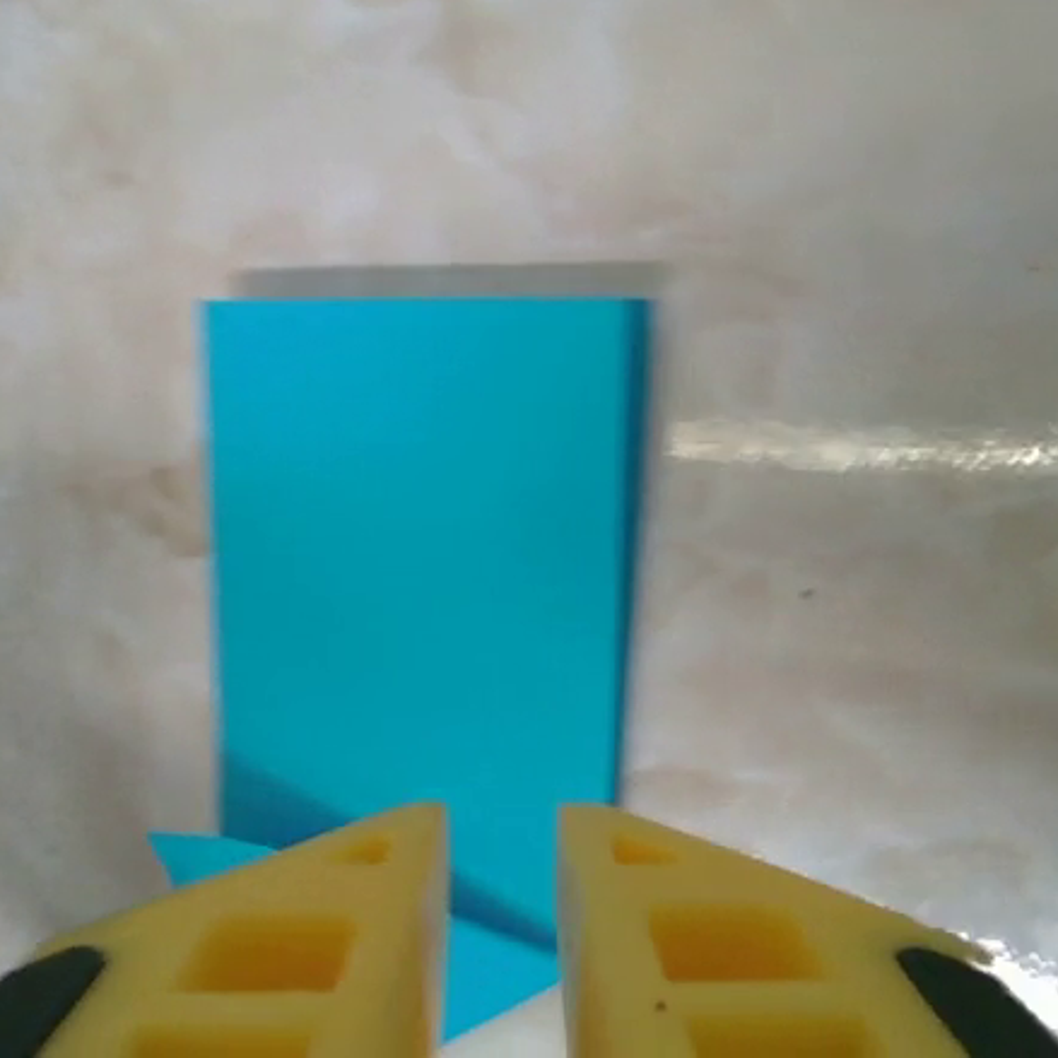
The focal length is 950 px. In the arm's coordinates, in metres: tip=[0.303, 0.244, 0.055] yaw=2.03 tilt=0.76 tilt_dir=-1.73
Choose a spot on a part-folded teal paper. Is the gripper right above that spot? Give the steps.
Part-folded teal paper: pixel (495, 972)
Spot straight below the gripper: (721, 730)
Offset right in the picture ≈ -0.041 m
Offset up in the picture ≈ -0.049 m
Picture right, in the arm's axes = (cos(yaw), sin(yaw)) = (cos(2.03), sin(2.03)) = (-0.443, 0.896)
Picture up, in the arm's axes = (-sin(yaw), cos(yaw)) = (-0.896, -0.443)
Move = offset right * picture right + offset up * picture up = -0.041 * (-0.443, 0.896) + (-0.049) * (-0.896, -0.443) = (0.062, -0.015) m
Target = tip + move = (0.303, 0.244) + (0.062, -0.015) = (0.365, 0.229) m
Distance to move = sqrt(0.062^2 + (-0.015)^2) = 0.064 m
Lined up (within 0.02 m)? 0.064 >= 0.02, so no
